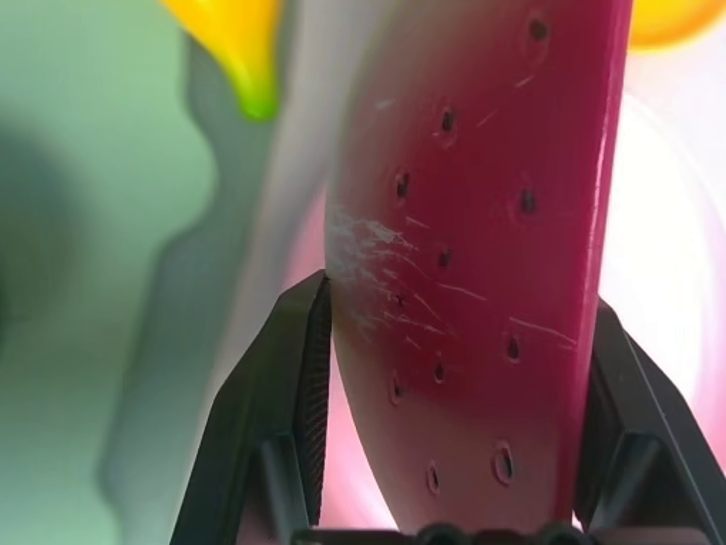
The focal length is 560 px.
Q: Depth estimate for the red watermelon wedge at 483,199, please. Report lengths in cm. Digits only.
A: 8.4
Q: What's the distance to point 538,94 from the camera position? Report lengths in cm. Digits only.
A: 7.4
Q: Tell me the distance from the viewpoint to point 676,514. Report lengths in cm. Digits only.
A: 7.3
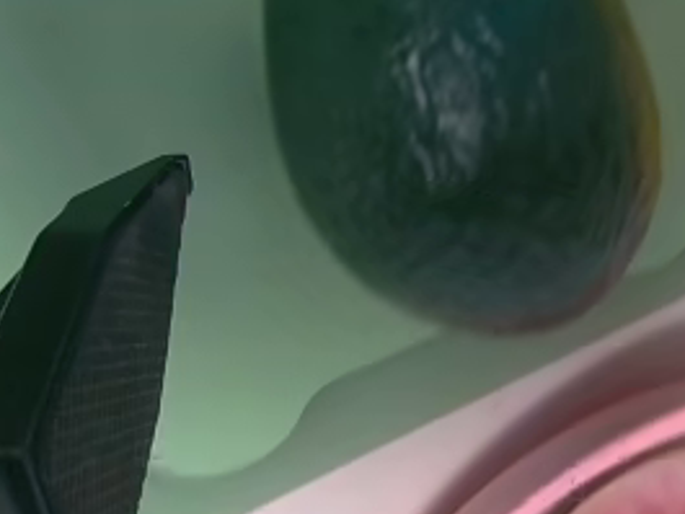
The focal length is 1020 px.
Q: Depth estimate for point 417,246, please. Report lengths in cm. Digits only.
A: 14.9
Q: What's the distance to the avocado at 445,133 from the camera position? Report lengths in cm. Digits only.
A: 14.1
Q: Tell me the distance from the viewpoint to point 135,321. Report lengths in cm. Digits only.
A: 10.5
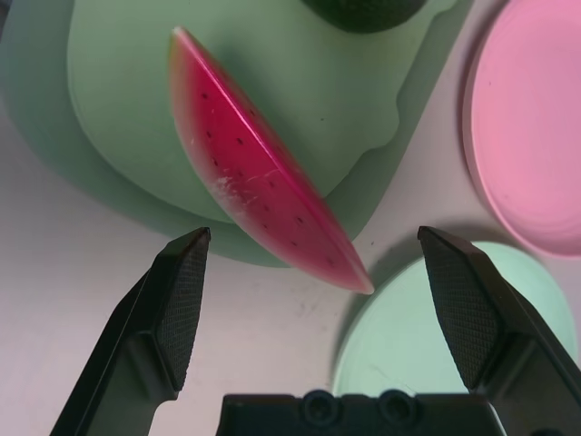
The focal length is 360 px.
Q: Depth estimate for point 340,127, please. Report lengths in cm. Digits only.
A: 20.8
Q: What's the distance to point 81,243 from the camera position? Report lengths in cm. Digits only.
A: 17.7
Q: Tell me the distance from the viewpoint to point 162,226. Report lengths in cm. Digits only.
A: 18.8
